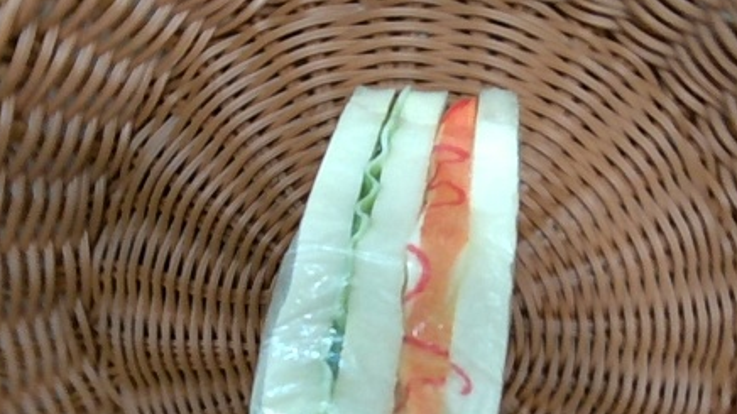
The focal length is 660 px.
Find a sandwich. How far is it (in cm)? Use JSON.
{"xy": [393, 389], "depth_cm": 13.4}
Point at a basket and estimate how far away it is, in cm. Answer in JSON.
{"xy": [712, 218], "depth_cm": 20.7}
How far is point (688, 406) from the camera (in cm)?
21.7
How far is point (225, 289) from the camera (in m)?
0.218
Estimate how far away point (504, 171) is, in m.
0.156
